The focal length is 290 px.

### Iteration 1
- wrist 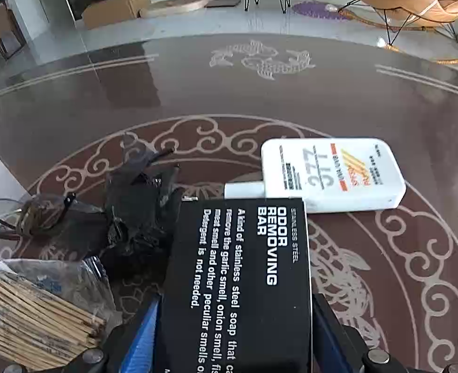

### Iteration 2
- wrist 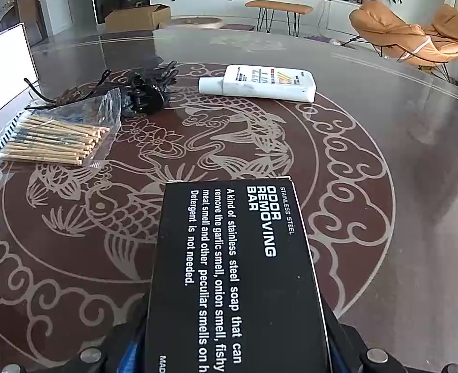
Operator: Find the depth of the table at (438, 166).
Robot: 19.6 cm
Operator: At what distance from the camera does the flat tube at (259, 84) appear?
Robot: 24.7 cm
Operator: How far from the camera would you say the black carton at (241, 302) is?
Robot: 9.2 cm
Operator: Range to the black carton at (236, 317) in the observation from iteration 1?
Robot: 9.8 cm
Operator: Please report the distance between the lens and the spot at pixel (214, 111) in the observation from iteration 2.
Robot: 24.0 cm
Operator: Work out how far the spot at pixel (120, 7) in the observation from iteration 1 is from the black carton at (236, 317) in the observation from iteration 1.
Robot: 283.4 cm
